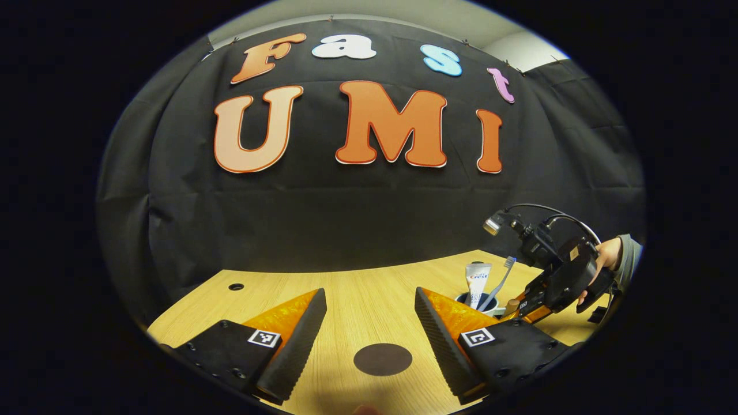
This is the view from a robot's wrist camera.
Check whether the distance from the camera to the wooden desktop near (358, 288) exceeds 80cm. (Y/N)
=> N.
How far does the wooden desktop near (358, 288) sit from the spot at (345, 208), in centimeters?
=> 28.8cm.
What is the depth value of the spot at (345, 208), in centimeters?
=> 57.4cm.
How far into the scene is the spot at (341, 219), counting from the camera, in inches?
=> 22.9in.
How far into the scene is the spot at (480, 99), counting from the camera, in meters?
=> 0.567m.
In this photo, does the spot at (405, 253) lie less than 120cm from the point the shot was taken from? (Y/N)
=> Y.
